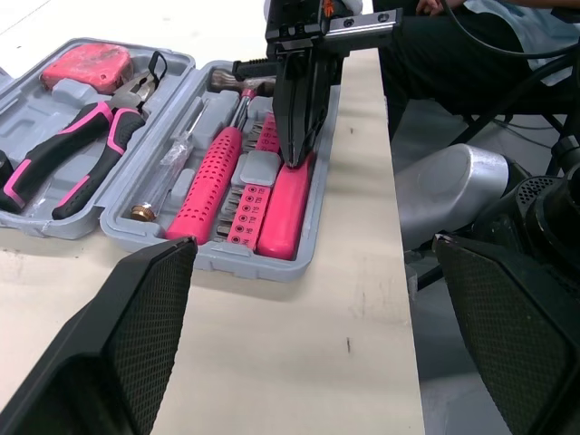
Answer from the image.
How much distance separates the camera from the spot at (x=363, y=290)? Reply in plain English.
In camera coordinates, the spot at (x=363, y=290) has a depth of 8.0 inches.
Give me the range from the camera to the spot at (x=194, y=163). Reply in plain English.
The estimated depth of the spot at (x=194, y=163) from the camera is 9.5 inches.
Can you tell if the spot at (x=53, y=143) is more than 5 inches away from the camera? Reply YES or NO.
YES
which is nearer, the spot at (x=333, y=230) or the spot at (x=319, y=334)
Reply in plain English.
The nearer to the camera, of the spot at (x=333, y=230) and the spot at (x=319, y=334), is the spot at (x=319, y=334).
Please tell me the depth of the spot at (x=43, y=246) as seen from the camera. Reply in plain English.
Relative to the camera, the spot at (x=43, y=246) sits at a depth of 8.2 inches.
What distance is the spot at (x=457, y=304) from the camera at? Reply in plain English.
Looking through the camera, the spot at (x=457, y=304) is about 3.5 inches away.
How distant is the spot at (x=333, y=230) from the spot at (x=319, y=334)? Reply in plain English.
The spot at (x=333, y=230) lies at a distance from the spot at (x=319, y=334) of about 2.7 inches.
